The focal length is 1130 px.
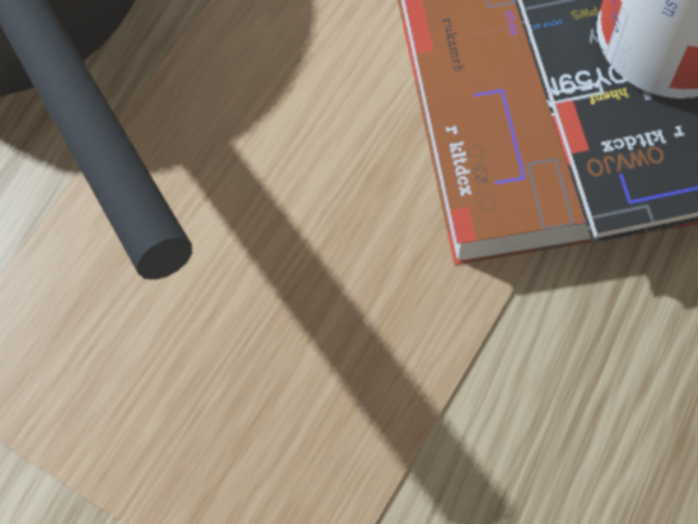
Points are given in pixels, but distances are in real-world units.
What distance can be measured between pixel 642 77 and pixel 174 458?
26.2 centimetres

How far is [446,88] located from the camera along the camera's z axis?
0.52m

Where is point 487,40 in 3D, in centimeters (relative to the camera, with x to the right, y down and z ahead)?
(6.5, -10.5, 53.1)

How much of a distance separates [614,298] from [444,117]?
112 millimetres

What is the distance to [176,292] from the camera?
0.52 metres

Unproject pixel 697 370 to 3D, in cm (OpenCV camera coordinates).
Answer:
(15.3, 4.8, 49.8)

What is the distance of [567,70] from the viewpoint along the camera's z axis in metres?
0.51

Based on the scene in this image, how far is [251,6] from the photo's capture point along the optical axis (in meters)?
0.57

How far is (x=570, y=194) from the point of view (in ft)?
1.64

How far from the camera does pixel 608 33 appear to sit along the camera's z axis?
19.37 inches

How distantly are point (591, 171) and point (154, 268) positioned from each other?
0.655 feet

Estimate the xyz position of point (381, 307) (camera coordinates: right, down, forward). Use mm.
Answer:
(15, 21, 512)

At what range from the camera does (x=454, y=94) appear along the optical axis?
1.709ft

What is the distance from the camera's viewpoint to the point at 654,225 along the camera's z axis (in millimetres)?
492

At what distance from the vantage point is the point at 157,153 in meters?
0.55
